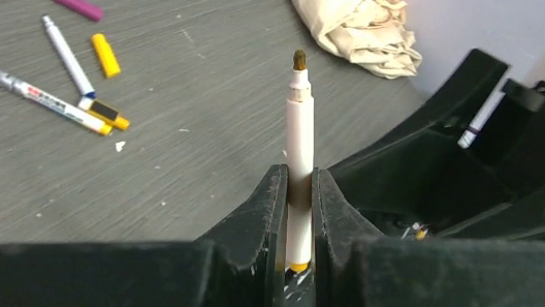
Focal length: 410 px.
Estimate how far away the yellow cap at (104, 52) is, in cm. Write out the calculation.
Real size ~ 4.2 cm
Opposite edges: (97, 34), (114, 76)
Size in pixels = sqrt((114 - 97)**2 + (76 - 34)**2) = 45 px
Depth = focal length * real size / size in pixels = 410 * 4.2 / 45 = 38.3 cm
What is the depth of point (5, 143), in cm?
29.9
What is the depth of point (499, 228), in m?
0.152
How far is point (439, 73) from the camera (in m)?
0.769
